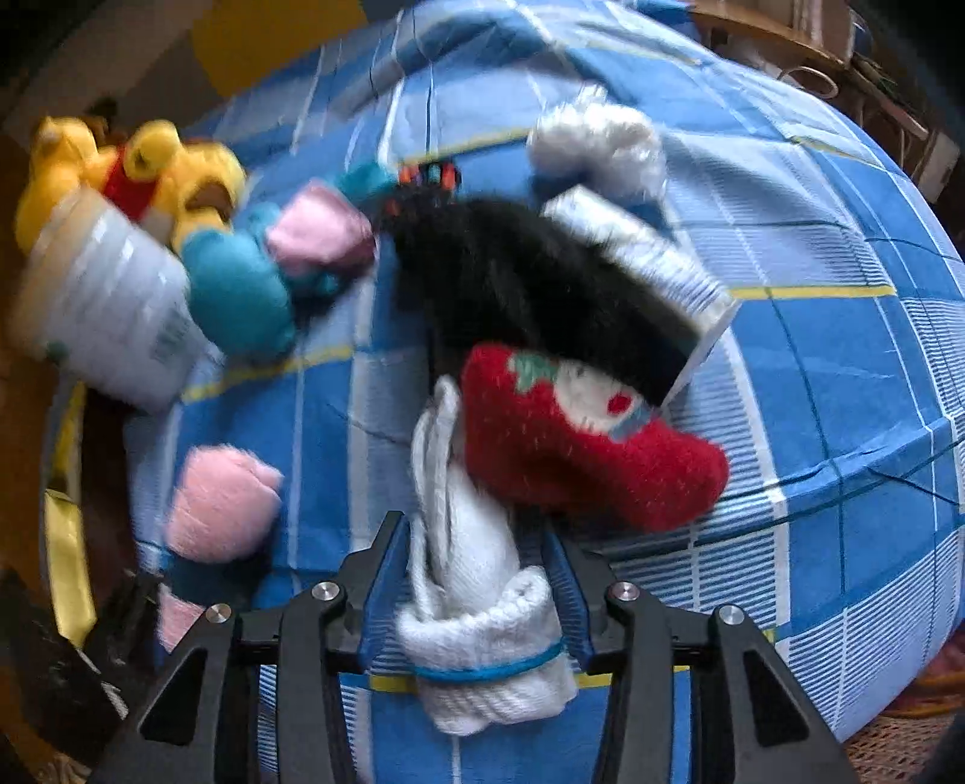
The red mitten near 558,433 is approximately 4.2 cm in width.
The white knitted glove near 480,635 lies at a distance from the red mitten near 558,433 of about 5.9 cm.
